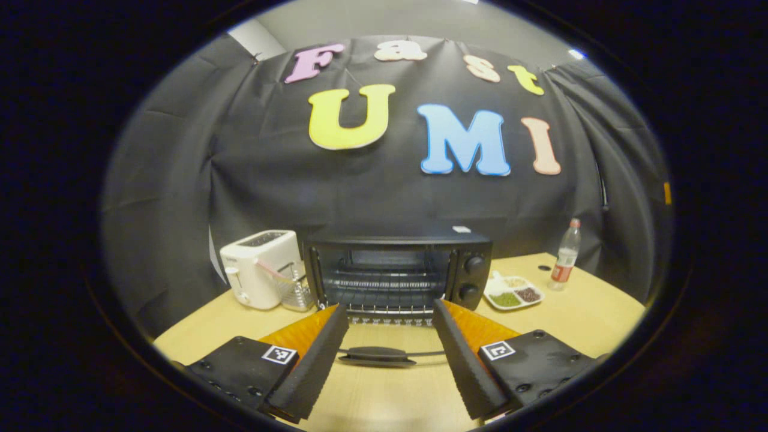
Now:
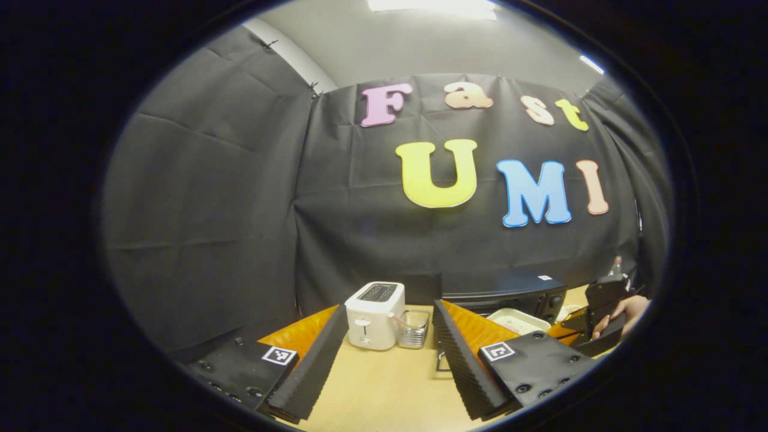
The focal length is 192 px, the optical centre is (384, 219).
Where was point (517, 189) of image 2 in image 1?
[440, 133]
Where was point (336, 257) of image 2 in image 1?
[245, 212]
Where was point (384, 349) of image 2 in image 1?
[266, 308]
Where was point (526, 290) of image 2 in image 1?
[427, 240]
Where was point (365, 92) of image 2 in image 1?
[298, 54]
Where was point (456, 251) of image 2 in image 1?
[360, 199]
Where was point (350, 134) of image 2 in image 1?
[272, 91]
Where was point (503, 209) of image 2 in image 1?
[422, 153]
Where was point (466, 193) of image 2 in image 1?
[375, 133]
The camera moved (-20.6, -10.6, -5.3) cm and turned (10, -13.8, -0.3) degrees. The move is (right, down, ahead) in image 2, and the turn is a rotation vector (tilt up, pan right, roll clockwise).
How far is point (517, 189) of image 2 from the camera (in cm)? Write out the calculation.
Same point in image 1: (440, 133)
Lens distortion: too large to triangulate
Depth: about 66.5 cm
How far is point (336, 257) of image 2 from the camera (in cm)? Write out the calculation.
Same point in image 1: (245, 212)
Lens distortion: too large to triangulate
Depth: about 84.6 cm
